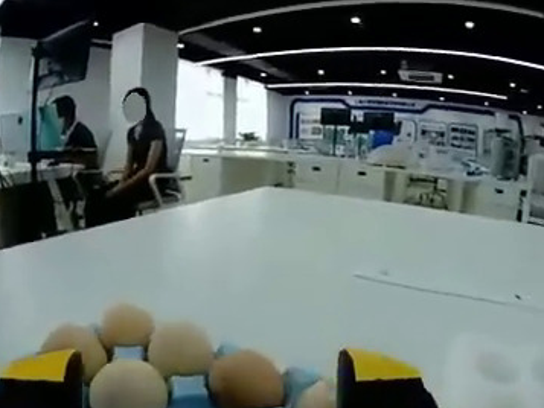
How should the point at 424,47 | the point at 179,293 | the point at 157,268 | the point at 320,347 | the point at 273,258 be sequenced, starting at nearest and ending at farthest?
the point at 320,347, the point at 179,293, the point at 157,268, the point at 273,258, the point at 424,47

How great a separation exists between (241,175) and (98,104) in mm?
3116

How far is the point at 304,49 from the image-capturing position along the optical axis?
5.408 metres

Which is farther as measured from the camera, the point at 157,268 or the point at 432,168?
the point at 432,168

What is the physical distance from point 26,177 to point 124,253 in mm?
1660

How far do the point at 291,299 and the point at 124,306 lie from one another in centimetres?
20.1

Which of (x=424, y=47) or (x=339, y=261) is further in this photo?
(x=424, y=47)

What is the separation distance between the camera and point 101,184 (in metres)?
2.205

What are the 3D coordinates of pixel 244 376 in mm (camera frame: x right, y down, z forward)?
(-11, 86, 145)

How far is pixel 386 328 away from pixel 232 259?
24.2cm

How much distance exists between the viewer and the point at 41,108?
130.8cm

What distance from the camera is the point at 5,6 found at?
246.7 centimetres

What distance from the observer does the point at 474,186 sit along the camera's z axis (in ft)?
7.666

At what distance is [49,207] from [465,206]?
137.45 inches

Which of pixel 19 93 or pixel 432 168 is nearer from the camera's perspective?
pixel 432 168

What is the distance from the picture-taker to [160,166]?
2.141m

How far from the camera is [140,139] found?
208.6 centimetres

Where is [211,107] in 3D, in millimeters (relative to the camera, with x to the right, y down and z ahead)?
(-1135, -1879, 5958)

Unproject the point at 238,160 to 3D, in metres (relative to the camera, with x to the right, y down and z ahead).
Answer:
(-0.353, -0.465, 3.420)

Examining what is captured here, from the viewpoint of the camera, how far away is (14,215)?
1680mm

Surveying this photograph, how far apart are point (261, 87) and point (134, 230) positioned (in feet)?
20.113

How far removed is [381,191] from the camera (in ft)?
8.332

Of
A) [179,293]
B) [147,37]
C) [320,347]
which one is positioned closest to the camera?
[320,347]
